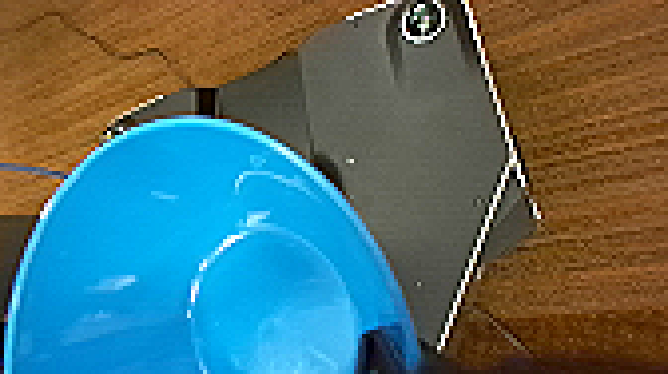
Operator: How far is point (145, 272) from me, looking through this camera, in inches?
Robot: 7.1 in
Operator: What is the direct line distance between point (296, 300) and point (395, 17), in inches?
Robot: 15.8 in
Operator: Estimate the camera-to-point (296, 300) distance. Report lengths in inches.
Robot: 6.7 in
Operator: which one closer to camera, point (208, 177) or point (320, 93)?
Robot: point (208, 177)
